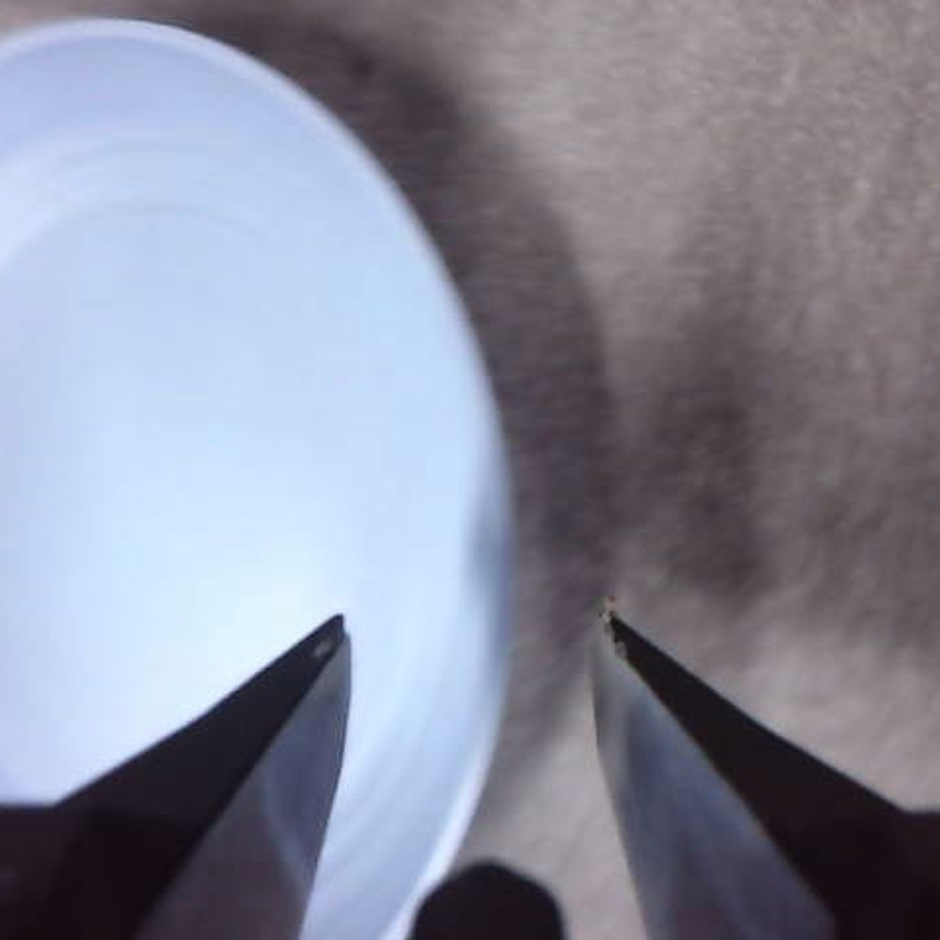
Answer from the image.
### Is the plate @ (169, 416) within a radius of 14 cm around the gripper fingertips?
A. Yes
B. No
A.

